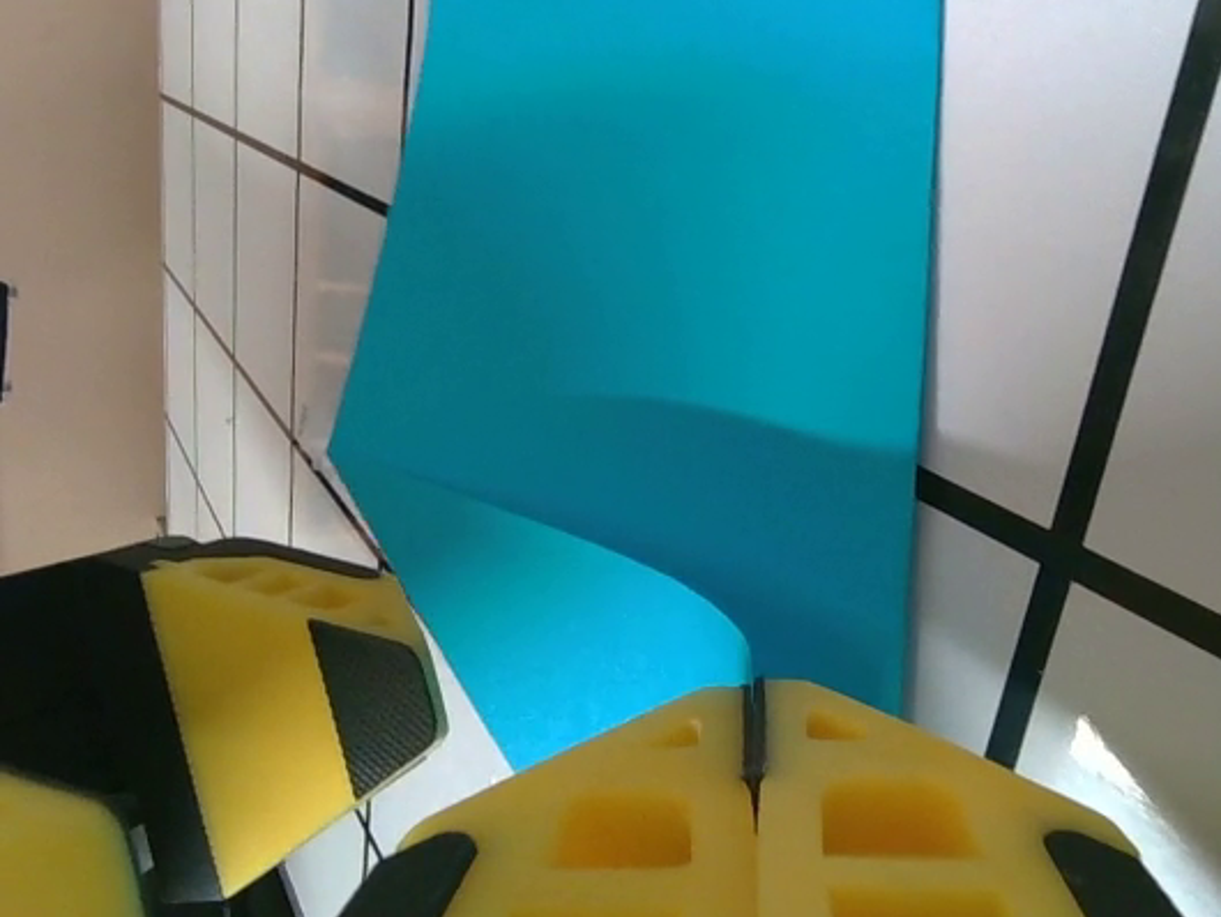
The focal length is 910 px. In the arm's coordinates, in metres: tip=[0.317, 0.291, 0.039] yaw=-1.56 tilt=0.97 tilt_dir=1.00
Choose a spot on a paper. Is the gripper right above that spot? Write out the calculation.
Paper: pixel (694, 256)
Spot straight below the gripper: (931, 681)
Error right in the image ≈ -0.035 m
Error up in the image ≈ 0.056 m
Image right, in the arm's axes = (cos(yaw), sin(yaw)) = (cos(-1.56), sin(-1.56)) = (0.011, -1.000)
Image up, in the arm's axes = (-sin(yaw), cos(yaw)) = (1.000, 0.011)
Move = error right · image right + error up · image up = -0.035 · (0.011, -1.000) + 0.056 · (1.000, 0.011) = (0.056, 0.036) m
Target = tip + move = (0.317, 0.291) + (0.056, 0.036) = (0.373, 0.327) m
Distance to move = √(0.056² + 0.036²) = 0.067 m
Lined up (within 0.02 m)? 0.067 ≥ 0.02, so no
